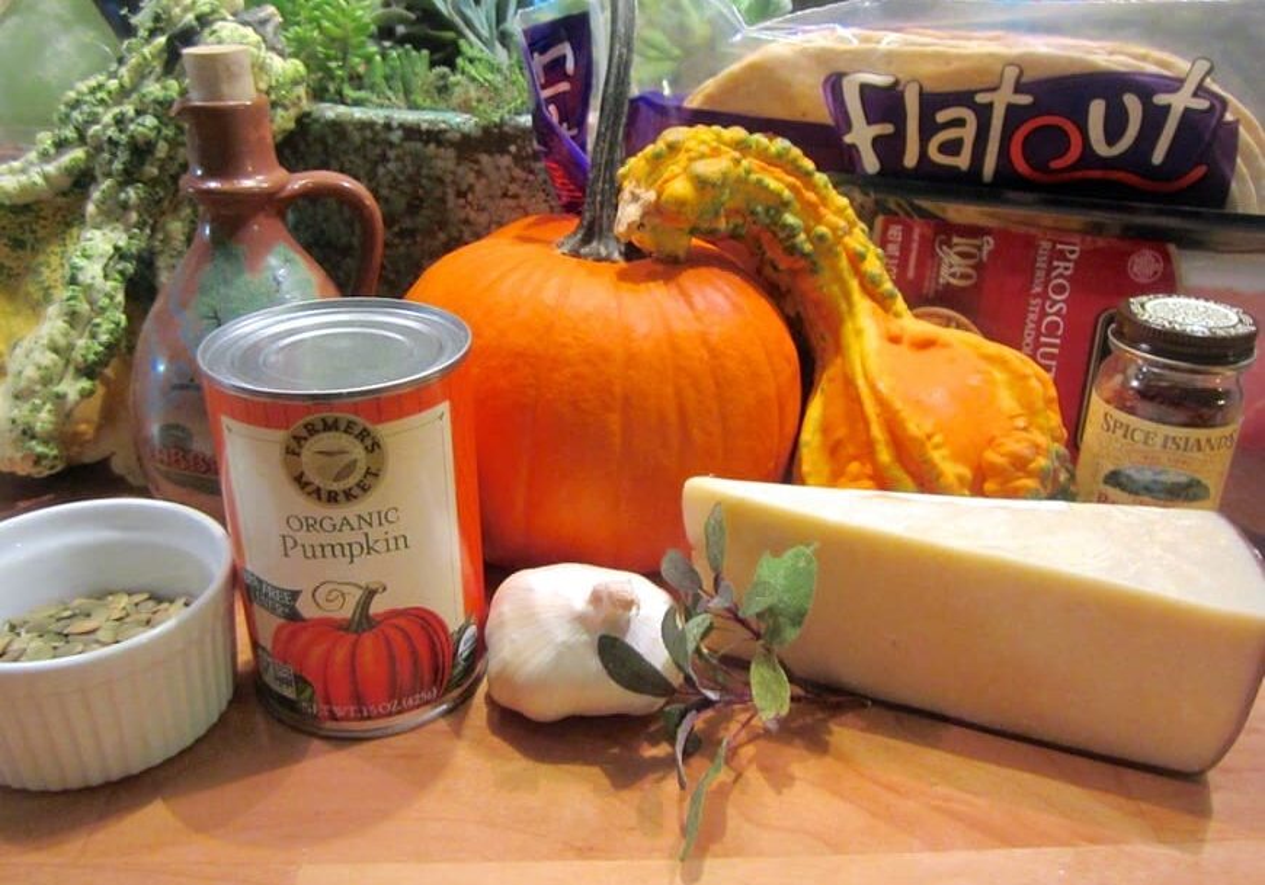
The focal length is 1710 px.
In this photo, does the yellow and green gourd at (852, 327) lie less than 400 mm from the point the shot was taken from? no
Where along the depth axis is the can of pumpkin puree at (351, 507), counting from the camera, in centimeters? 47.5 cm
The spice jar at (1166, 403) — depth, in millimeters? 543 mm
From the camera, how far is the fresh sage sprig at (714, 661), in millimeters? 507 mm
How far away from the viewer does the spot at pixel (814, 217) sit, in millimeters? 582 mm
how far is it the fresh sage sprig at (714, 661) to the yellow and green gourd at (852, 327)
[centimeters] 13.9 cm
